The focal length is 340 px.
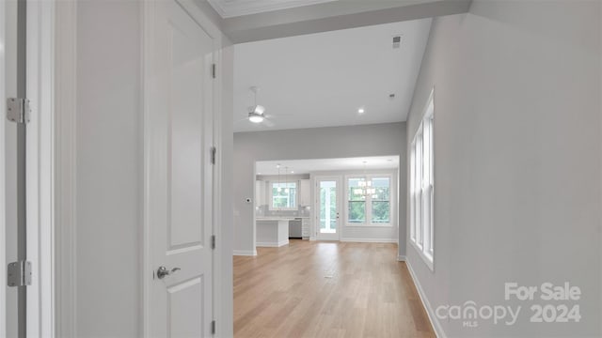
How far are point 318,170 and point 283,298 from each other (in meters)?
7.44

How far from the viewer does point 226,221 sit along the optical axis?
8.38 feet

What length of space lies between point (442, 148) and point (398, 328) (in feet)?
5.93

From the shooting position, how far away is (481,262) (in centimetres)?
185

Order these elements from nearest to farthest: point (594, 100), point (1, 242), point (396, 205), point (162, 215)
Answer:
point (594, 100), point (1, 242), point (162, 215), point (396, 205)

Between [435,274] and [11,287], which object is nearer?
[11,287]

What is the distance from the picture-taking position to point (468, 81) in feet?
6.78

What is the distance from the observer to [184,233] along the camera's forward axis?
2037 mm

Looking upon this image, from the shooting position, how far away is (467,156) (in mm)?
2104

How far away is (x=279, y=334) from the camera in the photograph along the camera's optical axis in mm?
3193

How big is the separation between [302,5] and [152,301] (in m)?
2.02

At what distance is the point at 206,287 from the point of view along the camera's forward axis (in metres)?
2.27

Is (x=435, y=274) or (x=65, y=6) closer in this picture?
(x=65, y=6)

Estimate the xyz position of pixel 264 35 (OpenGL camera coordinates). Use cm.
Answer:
(-27, 99, -254)

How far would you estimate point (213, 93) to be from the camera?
2.38 metres

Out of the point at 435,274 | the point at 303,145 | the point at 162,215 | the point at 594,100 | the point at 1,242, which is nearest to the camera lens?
the point at 594,100

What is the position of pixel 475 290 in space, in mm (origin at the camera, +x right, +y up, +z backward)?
(1000, -698, -1964)

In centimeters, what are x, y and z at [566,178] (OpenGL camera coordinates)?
(75, -3, -97)

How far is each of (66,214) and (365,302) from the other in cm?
365

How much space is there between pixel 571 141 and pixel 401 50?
310 cm

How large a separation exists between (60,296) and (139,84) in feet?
3.24

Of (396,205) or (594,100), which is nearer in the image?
(594,100)

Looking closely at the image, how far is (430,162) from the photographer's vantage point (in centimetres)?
405
